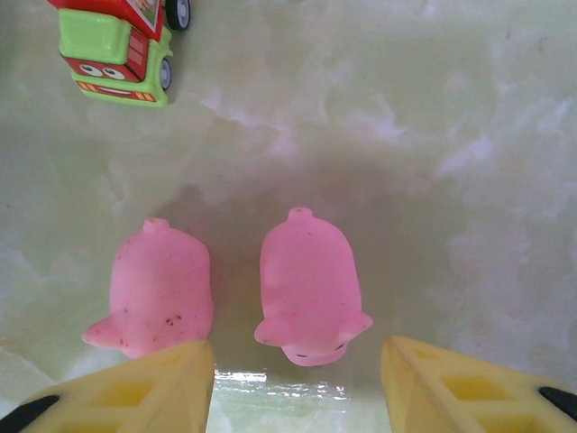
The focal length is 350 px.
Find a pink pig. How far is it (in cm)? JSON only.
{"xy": [309, 281], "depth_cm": 10.0}
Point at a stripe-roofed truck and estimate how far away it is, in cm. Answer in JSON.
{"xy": [114, 49], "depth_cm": 9.9}
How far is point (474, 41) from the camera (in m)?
0.121
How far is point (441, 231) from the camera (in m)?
0.122
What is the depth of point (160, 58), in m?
0.113
